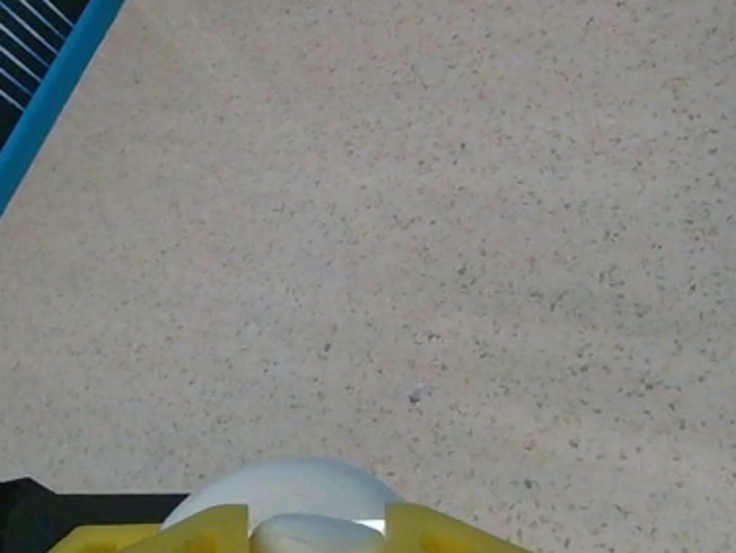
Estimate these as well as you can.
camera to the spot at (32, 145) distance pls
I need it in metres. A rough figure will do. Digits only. 0.72
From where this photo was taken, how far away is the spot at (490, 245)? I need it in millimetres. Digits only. 413
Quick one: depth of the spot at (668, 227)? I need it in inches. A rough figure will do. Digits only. 15
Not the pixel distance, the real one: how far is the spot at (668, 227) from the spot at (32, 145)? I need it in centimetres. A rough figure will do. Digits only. 59
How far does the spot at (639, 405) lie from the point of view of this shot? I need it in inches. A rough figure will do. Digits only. 13
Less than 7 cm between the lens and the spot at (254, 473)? No
